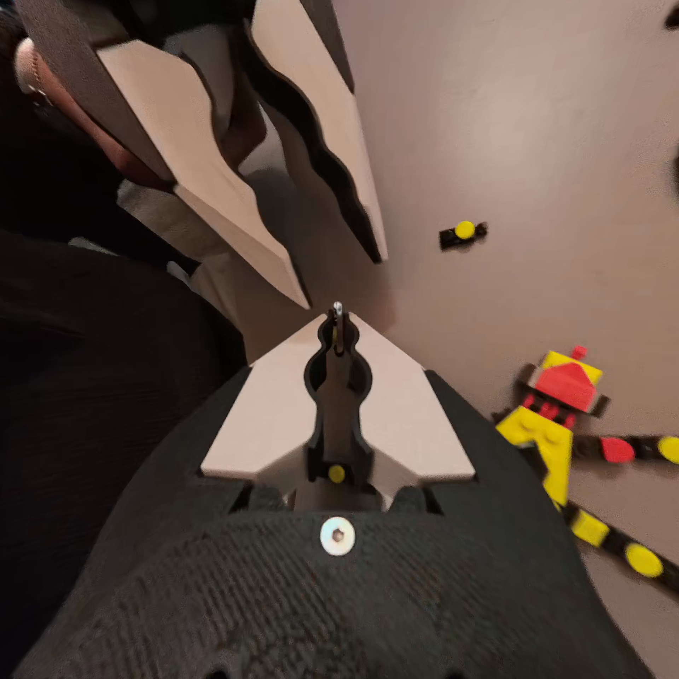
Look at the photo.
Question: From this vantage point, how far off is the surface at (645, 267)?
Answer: It's roughly 11.2 cm from the lens.

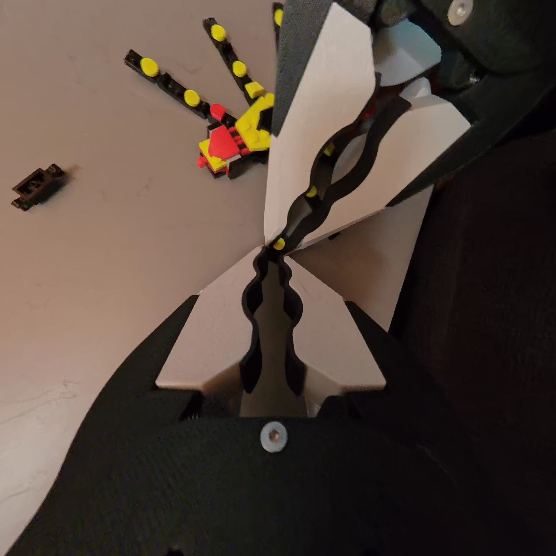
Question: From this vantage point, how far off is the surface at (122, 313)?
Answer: It's roughly 12.8 cm from the lens.

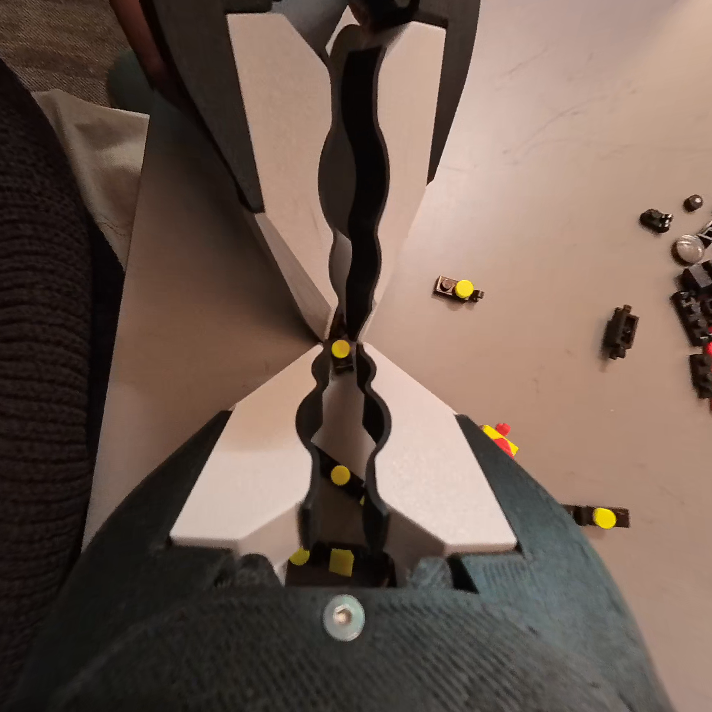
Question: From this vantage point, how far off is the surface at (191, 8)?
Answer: It's roughly 7.4 cm from the lens.

